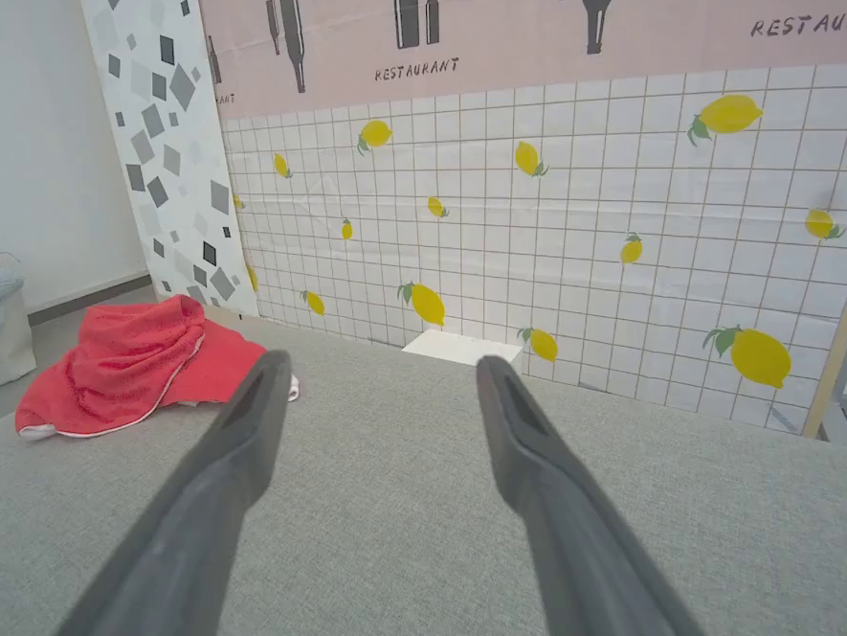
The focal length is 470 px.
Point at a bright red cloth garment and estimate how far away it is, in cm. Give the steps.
Location: (156, 356)
Edges: (29, 388), (237, 333)
Size in the image = sqrt((237 - 29)^2 + (388 - 333)^2) = 215 px
Physical size ≈ 18.4 cm
Distance = focal length * physical size / size in the image = 470 * 18.4 / 215 = 40.2 cm
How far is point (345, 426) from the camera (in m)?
0.363
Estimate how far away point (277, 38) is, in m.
0.999
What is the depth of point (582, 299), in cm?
83.4
